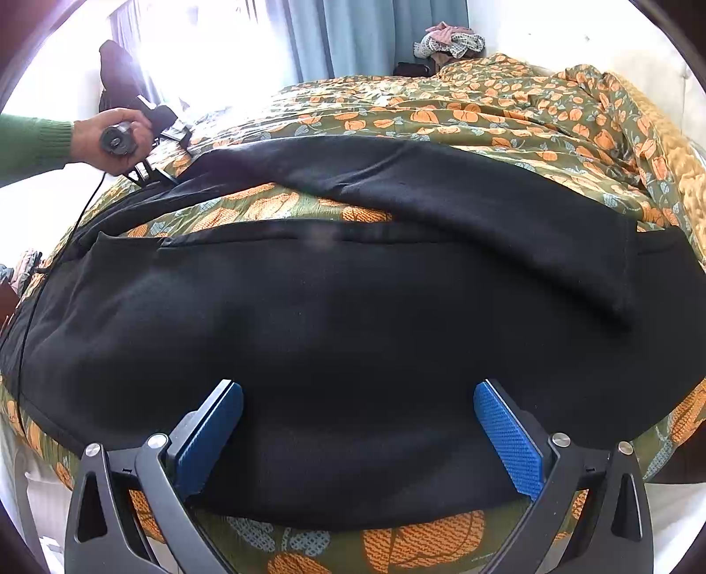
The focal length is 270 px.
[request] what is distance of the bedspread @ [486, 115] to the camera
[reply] 349 mm
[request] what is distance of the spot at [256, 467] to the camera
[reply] 82 mm
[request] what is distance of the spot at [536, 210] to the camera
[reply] 143 mm
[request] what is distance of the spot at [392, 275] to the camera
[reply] 129 mm
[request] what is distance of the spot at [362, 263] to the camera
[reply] 133 mm
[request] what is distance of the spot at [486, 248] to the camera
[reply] 139 mm
